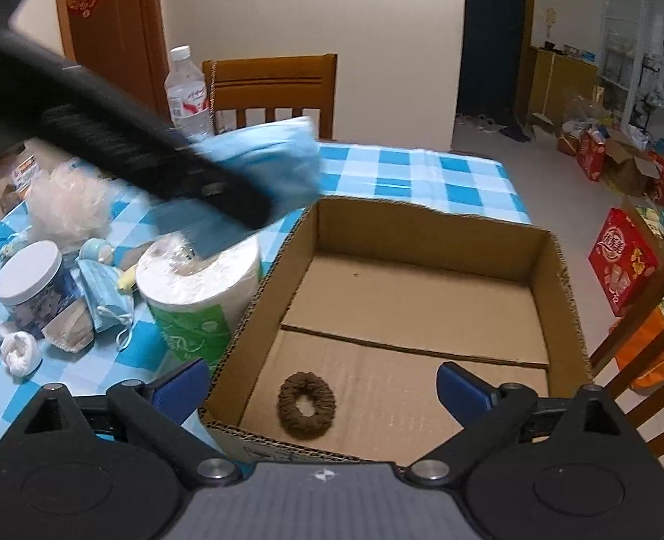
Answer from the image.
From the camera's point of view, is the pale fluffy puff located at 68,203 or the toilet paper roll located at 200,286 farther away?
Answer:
My answer is the pale fluffy puff.
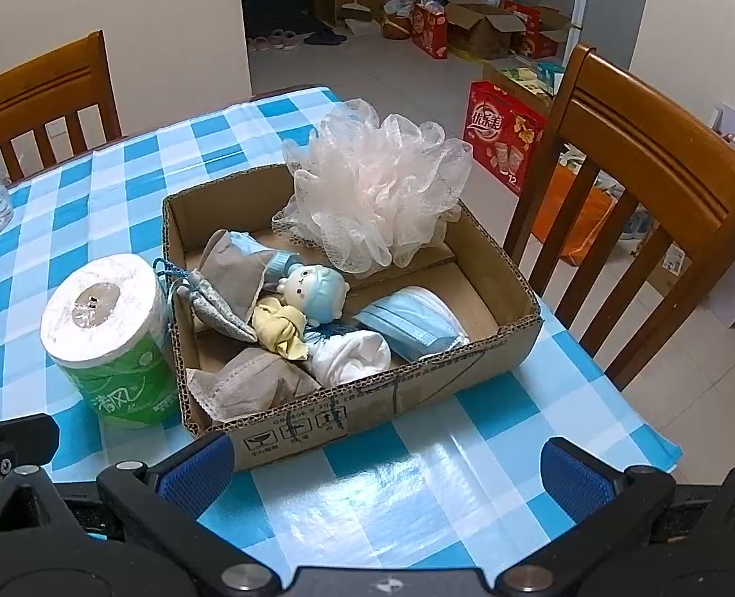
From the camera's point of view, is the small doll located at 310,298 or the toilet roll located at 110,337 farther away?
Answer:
My answer is the small doll.
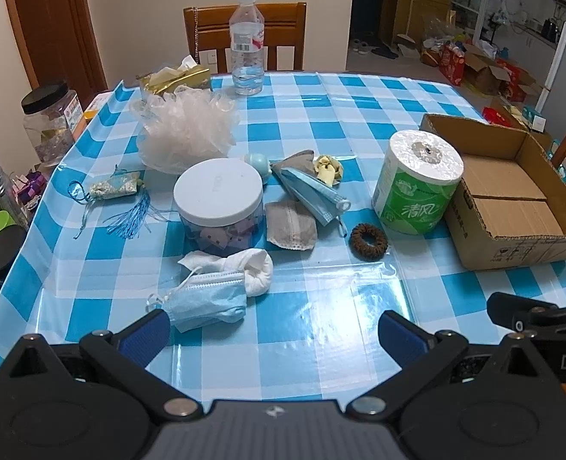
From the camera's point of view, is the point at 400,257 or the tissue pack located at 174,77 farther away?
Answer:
My answer is the tissue pack located at 174,77.
